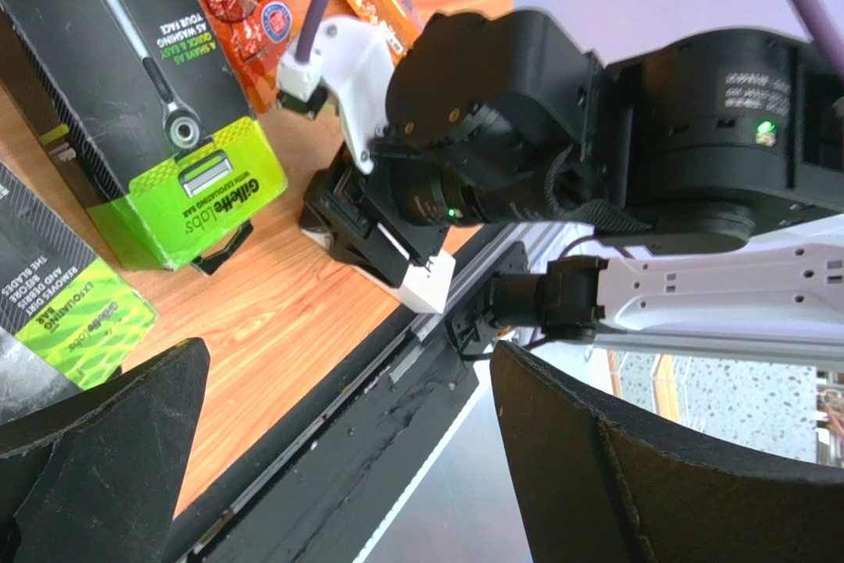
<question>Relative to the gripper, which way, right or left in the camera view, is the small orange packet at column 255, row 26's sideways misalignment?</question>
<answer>left</answer>
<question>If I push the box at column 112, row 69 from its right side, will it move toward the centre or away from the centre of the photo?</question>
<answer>away from the centre</answer>
